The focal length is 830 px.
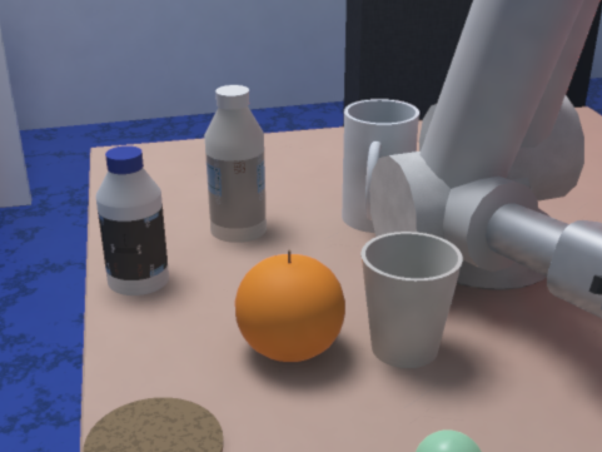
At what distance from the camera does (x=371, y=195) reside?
0.74 m

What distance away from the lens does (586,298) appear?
0.55 m

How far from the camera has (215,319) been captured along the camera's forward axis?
674 millimetres

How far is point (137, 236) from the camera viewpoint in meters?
0.68

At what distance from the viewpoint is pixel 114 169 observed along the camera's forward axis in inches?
26.32

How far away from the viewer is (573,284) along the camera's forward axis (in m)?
0.56

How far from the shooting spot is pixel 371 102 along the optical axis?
32.17 inches

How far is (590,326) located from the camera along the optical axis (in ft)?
2.19

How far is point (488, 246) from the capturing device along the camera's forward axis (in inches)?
25.45

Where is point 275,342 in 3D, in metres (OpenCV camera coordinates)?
(-0.018, 0.083, 0.586)
